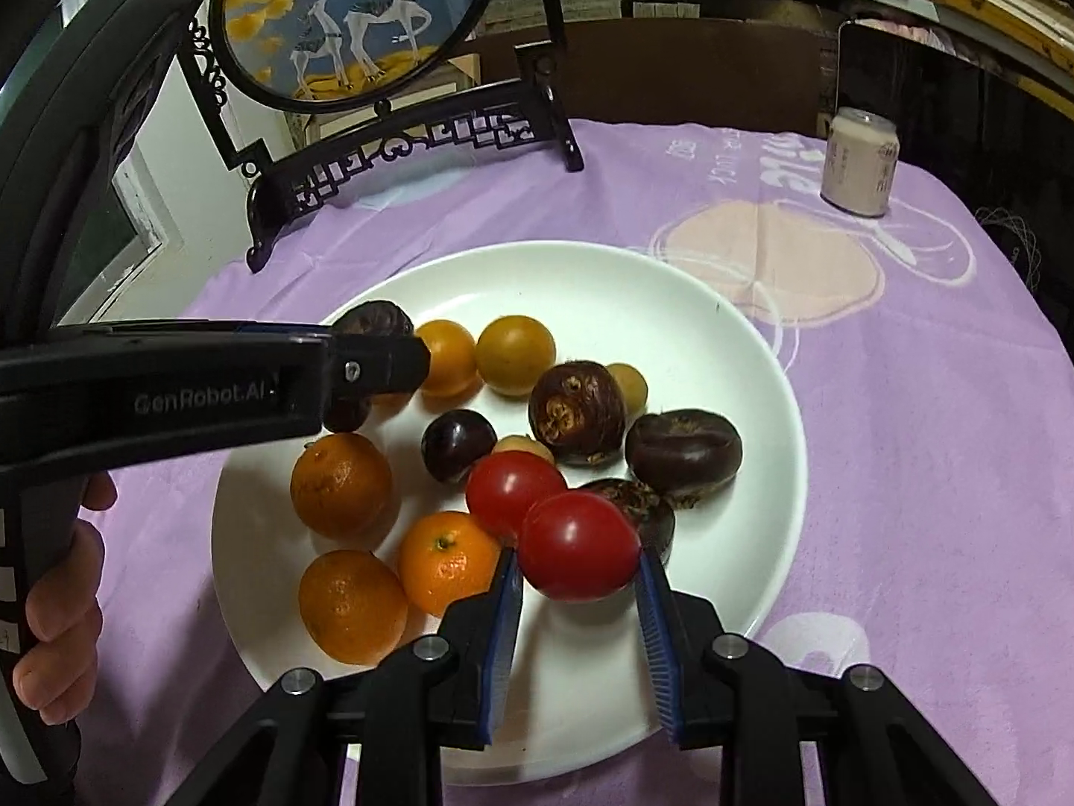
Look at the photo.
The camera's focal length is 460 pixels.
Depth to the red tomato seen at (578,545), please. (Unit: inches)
It's about 4.3 in away.
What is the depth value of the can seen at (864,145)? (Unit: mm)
Depth: 257 mm.
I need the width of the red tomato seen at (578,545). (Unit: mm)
Probably around 31 mm.
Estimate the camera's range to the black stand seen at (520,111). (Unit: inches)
15.7 in, roughly.
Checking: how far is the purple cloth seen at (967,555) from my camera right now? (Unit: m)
0.139 m, roughly.
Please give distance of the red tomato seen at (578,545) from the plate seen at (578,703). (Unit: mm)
approx 59 mm
